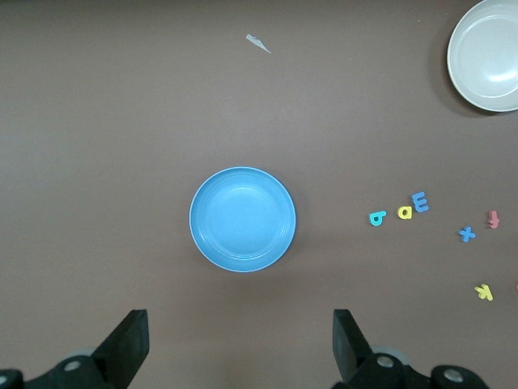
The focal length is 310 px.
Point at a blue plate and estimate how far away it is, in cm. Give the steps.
Location: (241, 220)
Edge pixels: (205, 181), (279, 256)
Apparent size = √((279 − 205)² + (256 − 181)²) = 105 px
True size ≈ 19.6 cm
Depth = focal length × true size ÷ apparent size = 310 × 19.6 ÷ 105 = 57.9 cm
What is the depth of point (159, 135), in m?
0.596
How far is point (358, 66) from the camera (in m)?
0.575
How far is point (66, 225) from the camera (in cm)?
61.6
